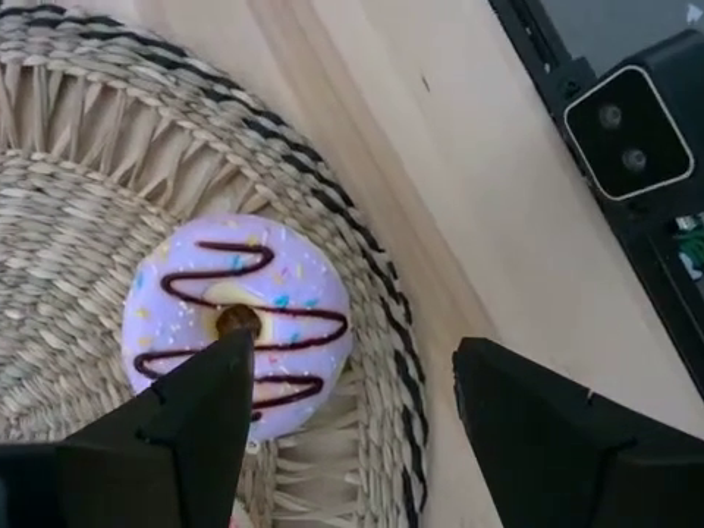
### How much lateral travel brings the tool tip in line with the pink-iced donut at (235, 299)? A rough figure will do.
For the pink-iced donut at (235, 299): 4cm to the left.

